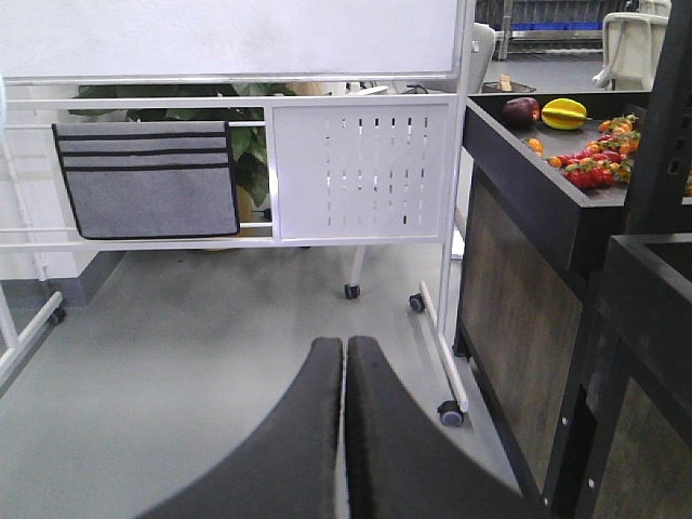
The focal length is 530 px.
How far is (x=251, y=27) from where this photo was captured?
3.910 ft

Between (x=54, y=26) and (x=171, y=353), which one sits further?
(x=171, y=353)

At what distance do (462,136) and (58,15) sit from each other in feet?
3.083

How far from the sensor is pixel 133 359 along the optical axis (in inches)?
63.98

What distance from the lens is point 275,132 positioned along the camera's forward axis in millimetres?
1227

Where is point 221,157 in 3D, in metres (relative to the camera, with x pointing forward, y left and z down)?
(1.239, 0.284, -0.197)

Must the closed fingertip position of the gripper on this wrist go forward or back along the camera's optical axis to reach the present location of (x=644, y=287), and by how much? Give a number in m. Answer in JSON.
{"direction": "forward", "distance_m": 0.518}

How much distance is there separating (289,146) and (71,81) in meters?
0.503

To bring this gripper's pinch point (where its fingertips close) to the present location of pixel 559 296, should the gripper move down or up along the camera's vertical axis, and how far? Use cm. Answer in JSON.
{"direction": "down", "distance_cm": 6.7}

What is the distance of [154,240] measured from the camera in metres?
1.391

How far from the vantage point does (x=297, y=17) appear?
1.190 metres

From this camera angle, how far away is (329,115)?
1.215 m

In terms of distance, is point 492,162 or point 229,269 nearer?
point 492,162

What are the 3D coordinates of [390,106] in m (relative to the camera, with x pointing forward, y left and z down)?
(1.211, -0.106, -0.308)

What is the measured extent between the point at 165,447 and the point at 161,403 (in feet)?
0.520

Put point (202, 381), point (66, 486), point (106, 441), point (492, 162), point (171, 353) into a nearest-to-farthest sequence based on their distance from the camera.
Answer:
point (492, 162) → point (66, 486) → point (106, 441) → point (202, 381) → point (171, 353)

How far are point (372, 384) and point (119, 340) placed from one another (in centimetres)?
179.8

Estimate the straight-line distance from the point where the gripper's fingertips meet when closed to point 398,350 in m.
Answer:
1.502

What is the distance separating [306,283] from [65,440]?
885 millimetres

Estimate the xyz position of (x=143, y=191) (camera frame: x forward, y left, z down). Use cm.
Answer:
(132.4, 49.4, -12.5)

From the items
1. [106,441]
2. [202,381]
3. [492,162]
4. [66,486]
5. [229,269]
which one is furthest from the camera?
[229,269]

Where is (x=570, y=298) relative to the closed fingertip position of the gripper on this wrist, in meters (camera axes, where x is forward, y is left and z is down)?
(0.751, -0.367, 0.062)

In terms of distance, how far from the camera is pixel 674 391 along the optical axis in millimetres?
576

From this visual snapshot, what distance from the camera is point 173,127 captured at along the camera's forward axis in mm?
1262

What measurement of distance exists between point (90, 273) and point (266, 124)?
3.517ft

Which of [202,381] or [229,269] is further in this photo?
[229,269]

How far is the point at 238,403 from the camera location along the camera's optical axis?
1.396 meters
